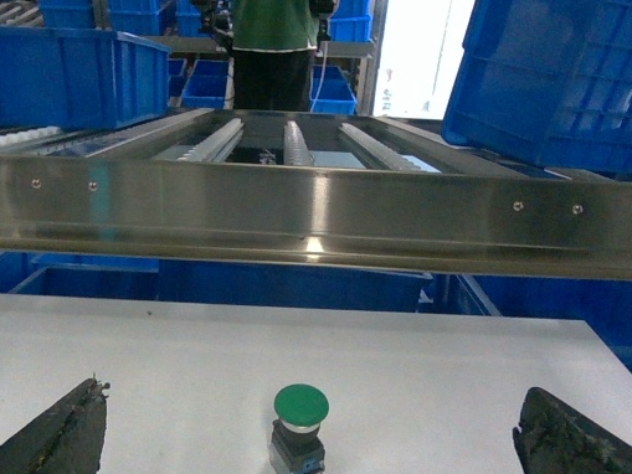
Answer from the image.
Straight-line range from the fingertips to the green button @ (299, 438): 10.2 in.
